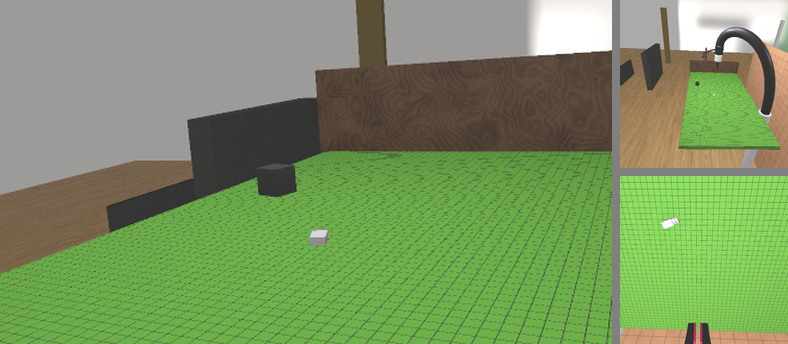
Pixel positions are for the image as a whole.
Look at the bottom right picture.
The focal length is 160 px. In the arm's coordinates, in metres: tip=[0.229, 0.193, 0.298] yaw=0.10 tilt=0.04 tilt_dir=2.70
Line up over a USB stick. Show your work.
USB stick: at (669, 222)
Where the gripper would land: (702, 230)
Gap right in the image ≈ -0.068 m
Gap up in the image ≈ 0.018 m
Image right, in the arm's axes = (cos(yaw), sin(yaw)) = (cos(0.10), sin(0.10)) = (0.995, 0.100)
Image up, in the arm's axes = (-sin(yaw), cos(yaw)) = (-0.100, 0.995)
Move = gap right * image right + gap up * image up = -0.068 * (0.995, 0.100) + 0.018 * (-0.100, 0.995) = (-0.069, 0.011) m
New position = tip + move = (0.229, 0.193) + (-0.069, 0.011) = (0.160, 0.204) m
Distance to move = sqrt((-0.069)^2 + 0.011^2) = 0.070 m
Lined up to begin with (within 0.02 m)? 0.070 >= 0.02, so no
